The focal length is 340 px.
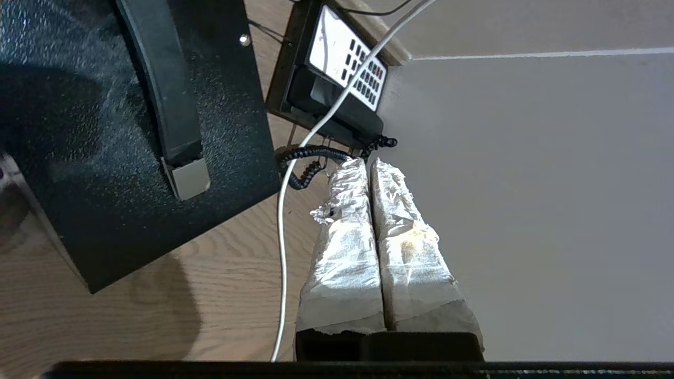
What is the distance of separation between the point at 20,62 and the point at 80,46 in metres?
0.028

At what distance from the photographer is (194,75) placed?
225 mm

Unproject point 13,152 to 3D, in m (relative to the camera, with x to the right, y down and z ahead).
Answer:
(-0.165, -0.019, 0.169)

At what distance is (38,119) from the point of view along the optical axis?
17.3 centimetres

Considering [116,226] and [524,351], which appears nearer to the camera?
[116,226]

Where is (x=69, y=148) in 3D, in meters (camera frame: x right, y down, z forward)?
(-0.150, -0.023, 0.185)

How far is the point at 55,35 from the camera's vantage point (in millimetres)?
170

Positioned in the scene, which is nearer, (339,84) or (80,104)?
(80,104)

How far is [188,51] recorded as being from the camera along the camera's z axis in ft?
0.716

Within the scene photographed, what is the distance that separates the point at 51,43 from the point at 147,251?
133mm

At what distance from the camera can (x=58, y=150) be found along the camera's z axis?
181 millimetres

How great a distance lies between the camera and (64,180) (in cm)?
18.6

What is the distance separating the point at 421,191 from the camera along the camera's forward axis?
1.613ft

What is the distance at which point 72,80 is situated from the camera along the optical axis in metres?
0.179

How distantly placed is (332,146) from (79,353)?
37.3 centimetres

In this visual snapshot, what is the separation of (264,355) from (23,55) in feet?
1.553
